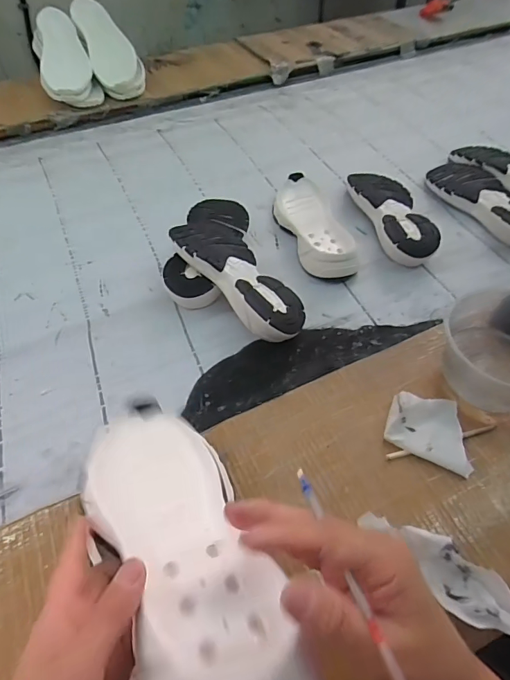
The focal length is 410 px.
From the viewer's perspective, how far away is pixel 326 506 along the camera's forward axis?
1.318ft

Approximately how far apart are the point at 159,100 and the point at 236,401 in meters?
0.824

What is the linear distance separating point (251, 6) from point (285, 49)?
1.379m

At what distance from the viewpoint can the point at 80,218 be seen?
0.731 metres

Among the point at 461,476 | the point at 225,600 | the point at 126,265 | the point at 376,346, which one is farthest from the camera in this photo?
the point at 126,265

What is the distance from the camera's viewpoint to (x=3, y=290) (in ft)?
2.069

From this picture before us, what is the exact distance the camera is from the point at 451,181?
73.7 cm

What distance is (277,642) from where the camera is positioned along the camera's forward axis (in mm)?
204

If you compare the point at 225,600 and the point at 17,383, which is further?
the point at 17,383

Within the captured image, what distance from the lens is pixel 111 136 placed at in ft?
2.997

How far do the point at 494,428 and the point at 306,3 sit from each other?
2.364 meters

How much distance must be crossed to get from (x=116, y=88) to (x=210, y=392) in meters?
0.802

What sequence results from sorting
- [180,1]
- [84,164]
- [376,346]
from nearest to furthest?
[376,346], [84,164], [180,1]

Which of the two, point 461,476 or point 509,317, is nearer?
point 461,476

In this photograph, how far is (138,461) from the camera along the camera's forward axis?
32.7cm

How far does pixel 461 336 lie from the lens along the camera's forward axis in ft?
1.613

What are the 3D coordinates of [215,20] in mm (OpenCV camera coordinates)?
(-200, -1608, 2085)

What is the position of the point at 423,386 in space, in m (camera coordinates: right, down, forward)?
(0.195, 0.053, 0.481)

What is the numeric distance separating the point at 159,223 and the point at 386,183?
0.412 metres

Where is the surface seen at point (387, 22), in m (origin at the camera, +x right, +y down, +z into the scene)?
(0.409, -0.983, 1.283)

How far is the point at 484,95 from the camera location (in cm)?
102.3

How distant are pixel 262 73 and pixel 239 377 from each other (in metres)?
0.867
